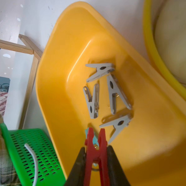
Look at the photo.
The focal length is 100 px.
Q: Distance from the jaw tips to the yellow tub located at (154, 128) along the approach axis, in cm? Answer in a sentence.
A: The axial distance from the jaws to the yellow tub located at (154, 128) is 3.6 centimeters.
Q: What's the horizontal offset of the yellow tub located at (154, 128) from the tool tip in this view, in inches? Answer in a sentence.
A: Measured left/right from the fingertips, the yellow tub located at (154, 128) sits 2.9 inches to the right.
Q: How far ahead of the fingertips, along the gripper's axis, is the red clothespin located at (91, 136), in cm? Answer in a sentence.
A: Along the gripper's pointing direction, the red clothespin located at (91, 136) lies ahead of the fingertips by 0.7 centimeters.
